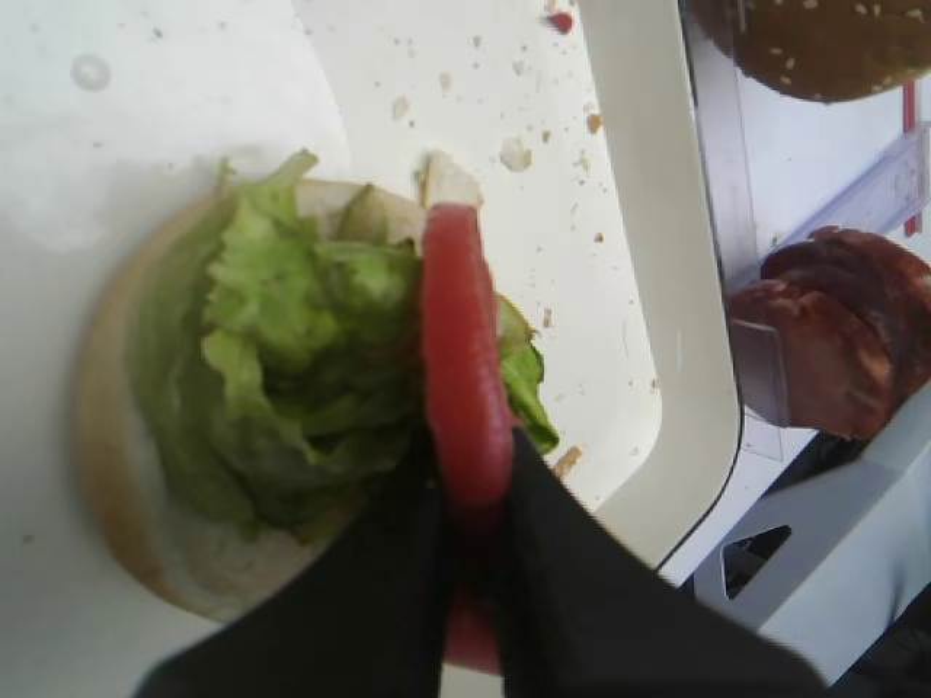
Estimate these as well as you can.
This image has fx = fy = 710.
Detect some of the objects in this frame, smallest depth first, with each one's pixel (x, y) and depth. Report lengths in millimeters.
1. green lettuce: [274, 362]; 111 mm
2. white tray: [115, 115]; 125 mm
3. sesame burger bun: [204, 567]; 133 mm
4. sesame burger bun: [809, 50]; 173 mm

